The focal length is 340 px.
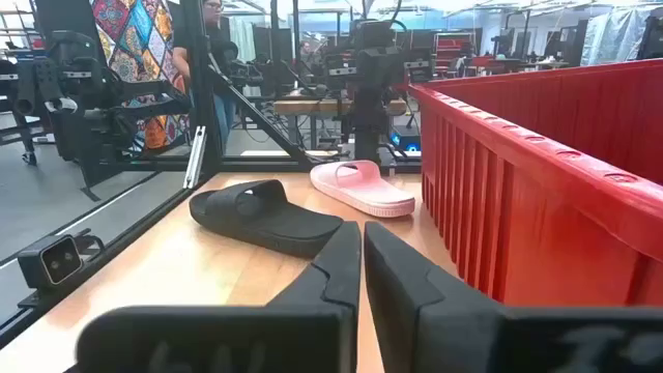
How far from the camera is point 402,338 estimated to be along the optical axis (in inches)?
2.75

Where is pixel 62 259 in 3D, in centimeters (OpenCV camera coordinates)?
(-31.4, 8.7, 38.9)

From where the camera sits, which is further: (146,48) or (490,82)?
(146,48)

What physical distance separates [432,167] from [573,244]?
0.337 m

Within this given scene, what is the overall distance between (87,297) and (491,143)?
452 millimetres

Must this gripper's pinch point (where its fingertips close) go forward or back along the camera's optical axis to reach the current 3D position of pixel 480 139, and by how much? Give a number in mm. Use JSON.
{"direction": "forward", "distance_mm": 130}

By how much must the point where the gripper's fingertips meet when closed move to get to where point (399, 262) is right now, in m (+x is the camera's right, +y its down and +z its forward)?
(0.005, -0.001, -0.034)

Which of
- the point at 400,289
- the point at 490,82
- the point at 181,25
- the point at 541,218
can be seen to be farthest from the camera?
the point at 181,25

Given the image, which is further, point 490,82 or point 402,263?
point 490,82

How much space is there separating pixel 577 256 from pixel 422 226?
1.194 feet

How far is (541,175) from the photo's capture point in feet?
0.518

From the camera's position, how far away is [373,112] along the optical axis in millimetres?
699

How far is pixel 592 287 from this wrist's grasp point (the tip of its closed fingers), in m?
0.118

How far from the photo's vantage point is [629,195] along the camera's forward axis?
110 millimetres

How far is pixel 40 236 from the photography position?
2390 mm

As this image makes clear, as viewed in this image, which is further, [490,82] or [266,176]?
[266,176]

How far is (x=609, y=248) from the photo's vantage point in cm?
13.5

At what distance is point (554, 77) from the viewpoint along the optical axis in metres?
0.575

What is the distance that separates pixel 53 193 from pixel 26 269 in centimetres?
361.5

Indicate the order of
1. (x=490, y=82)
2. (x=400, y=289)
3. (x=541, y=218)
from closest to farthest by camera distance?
(x=400, y=289), (x=541, y=218), (x=490, y=82)

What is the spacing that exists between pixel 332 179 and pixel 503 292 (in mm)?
411

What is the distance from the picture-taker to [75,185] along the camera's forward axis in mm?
3353

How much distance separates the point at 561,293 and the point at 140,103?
981mm

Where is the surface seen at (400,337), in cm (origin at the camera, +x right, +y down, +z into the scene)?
(1.5, 3.3, 7.1)

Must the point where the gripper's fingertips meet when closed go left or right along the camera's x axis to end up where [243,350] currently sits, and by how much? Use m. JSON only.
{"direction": "left", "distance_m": 0.020}

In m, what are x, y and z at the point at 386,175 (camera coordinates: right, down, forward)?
(0.125, -0.021, 0.751)

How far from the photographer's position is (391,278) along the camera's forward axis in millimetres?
76
